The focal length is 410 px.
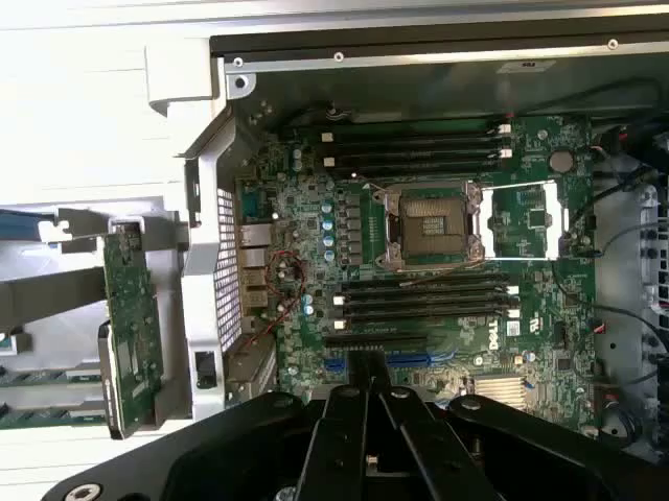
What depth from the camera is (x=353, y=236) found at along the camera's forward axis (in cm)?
35.0

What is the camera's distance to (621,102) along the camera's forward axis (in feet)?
1.057

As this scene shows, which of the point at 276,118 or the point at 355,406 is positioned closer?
the point at 355,406

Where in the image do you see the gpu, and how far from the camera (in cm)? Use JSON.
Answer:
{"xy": [133, 335], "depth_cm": 32.3}

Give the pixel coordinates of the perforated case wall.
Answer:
(220,282)

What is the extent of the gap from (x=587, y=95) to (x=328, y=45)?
0.217 meters

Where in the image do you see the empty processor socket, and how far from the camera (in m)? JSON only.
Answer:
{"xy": [434, 224], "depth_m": 0.353}

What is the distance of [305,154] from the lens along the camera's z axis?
352 millimetres

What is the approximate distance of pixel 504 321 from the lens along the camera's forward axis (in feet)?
1.183

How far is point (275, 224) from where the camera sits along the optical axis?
355mm

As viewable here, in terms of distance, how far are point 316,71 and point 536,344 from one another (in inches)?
11.73

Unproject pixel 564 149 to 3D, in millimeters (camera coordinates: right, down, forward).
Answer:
(199, -91, 350)

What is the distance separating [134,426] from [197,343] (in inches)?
6.51

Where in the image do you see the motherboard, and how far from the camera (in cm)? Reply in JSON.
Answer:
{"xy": [523, 354], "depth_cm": 36.2}

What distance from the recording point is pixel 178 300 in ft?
1.239

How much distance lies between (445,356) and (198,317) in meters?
0.232

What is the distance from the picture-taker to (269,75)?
21.1 centimetres

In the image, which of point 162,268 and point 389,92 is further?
point 162,268

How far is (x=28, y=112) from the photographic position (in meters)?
0.374

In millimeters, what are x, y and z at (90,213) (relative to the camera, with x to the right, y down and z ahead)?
(-221, -38, 371)
